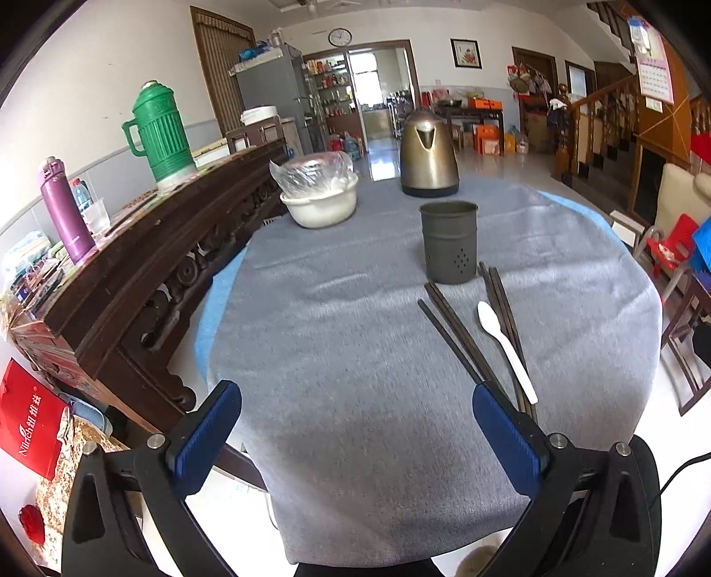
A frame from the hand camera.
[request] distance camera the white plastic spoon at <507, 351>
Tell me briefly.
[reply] Roughly 26.5cm from the viewpoint.
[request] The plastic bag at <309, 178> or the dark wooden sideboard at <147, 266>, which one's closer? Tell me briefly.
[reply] That would be the dark wooden sideboard.
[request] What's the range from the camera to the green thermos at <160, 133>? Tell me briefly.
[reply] It's roughly 45.6cm from the lens.
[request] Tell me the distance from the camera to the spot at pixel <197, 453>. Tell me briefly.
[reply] 6.5cm from the camera.
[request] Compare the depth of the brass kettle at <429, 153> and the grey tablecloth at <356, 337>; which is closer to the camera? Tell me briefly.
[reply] That would be the grey tablecloth.
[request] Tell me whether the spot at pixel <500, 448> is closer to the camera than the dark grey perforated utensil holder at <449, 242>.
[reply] Yes.
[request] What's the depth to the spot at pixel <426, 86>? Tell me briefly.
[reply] It's about 331.4cm away.
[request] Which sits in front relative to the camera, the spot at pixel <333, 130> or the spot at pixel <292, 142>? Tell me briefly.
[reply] It's the spot at pixel <292, 142>.
